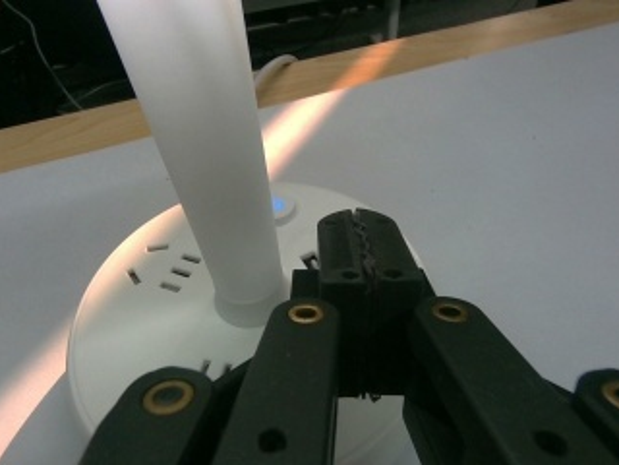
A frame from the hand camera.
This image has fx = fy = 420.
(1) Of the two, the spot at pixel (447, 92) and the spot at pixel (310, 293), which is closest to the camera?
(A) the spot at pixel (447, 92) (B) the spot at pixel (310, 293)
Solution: B
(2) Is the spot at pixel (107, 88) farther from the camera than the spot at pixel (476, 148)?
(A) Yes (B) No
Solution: A
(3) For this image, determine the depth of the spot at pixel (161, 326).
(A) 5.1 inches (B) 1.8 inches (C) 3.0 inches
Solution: A
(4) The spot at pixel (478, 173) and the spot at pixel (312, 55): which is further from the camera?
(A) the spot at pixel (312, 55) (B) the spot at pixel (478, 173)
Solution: A
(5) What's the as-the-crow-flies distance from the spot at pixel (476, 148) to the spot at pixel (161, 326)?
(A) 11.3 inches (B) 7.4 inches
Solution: B
